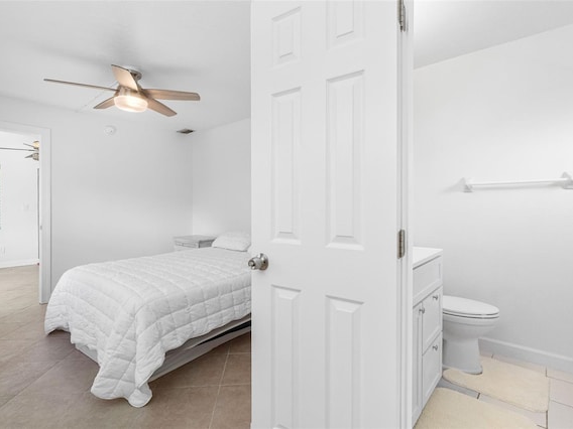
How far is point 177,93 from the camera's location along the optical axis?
263 cm

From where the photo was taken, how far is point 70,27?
2157mm

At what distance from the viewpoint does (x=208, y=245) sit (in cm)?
481

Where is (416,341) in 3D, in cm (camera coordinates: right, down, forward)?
(66, 64, 149)

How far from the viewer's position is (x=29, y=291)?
13.6ft

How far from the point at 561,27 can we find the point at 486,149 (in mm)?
931

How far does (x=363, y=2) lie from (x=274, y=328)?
1.31 metres

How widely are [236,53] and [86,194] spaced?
3.05m

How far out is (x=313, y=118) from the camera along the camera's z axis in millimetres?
1161

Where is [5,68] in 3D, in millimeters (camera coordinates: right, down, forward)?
(-2620, -1360, 2788)

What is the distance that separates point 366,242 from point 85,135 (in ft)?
14.7

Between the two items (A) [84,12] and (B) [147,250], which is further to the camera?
(B) [147,250]

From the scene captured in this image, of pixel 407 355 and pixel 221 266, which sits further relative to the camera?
pixel 221 266

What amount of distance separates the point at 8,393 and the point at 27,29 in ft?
8.25

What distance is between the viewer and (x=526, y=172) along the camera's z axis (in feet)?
7.33

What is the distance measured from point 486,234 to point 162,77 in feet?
10.8

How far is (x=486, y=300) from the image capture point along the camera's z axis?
94.5 inches

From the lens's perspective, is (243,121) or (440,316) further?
(243,121)

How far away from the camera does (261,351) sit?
1.33m

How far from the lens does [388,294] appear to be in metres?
1.00

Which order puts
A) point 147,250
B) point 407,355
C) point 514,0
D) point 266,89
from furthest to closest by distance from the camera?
point 147,250 → point 514,0 → point 266,89 → point 407,355

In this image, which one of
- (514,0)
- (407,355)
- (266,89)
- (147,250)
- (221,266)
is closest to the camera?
(407,355)

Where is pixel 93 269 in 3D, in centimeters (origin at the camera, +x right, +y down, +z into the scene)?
(-168, 48, 259)
